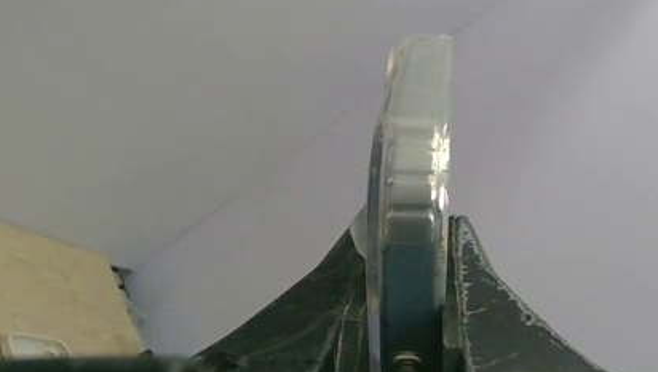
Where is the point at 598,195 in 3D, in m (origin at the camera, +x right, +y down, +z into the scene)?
(0.335, 0.014, 0.816)

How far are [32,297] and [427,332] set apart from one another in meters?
0.799

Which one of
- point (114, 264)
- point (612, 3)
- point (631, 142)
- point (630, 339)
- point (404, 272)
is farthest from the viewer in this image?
point (114, 264)

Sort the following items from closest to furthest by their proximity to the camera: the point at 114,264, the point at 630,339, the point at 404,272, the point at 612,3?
the point at 404,272 → the point at 630,339 → the point at 612,3 → the point at 114,264

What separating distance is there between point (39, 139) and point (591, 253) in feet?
2.060

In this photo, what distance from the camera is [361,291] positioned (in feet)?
0.334

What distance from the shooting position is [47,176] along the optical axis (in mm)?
827

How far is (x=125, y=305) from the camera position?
96.4 centimetres

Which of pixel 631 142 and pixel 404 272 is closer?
pixel 404 272

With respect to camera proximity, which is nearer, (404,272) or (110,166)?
(404,272)

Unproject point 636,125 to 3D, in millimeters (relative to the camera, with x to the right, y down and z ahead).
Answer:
(392, -75, 822)

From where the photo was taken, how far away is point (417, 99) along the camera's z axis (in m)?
0.109

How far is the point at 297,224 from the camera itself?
98.0cm

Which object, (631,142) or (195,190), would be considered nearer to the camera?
(631,142)

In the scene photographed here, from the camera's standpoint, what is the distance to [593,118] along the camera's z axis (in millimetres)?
848

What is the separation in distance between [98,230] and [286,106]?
0.284m

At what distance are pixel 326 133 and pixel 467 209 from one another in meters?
0.245

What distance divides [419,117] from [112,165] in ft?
2.622

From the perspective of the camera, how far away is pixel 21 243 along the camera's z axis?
0.854 m

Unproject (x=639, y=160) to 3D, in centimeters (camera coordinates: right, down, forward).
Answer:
(38.8, -3.0, 80.8)

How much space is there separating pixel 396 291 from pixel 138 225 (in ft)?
3.017

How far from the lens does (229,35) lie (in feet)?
2.555

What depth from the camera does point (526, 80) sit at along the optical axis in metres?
0.905
